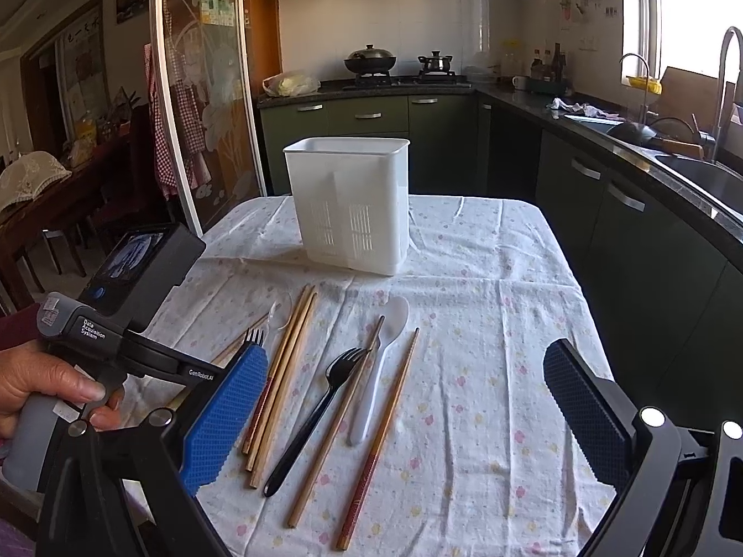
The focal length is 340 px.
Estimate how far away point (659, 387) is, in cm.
49.1
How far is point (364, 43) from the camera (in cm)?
204.0
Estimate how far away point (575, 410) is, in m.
0.082
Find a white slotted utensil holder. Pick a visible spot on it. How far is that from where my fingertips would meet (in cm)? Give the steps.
Where the fingertips would meet: at (404, 347), depth ≈ 12.9 cm
White slotted utensil holder: at (349, 209), depth ≈ 38.4 cm
Ahead = object depth - fingertip depth = 38.4 - 12.9 = 25.5 cm
Right of the fingertips ≈ -6.0 cm
Down from the fingertips ≈ -8.6 cm
Straight-line distance = sqrt(ahead^2 + right^2 + down^2) = sqrt(25.5^2 + (-6.0)^2 + (-8.6)^2) = 27.6 cm
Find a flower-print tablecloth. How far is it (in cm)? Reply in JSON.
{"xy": [487, 385], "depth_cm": 27.9}
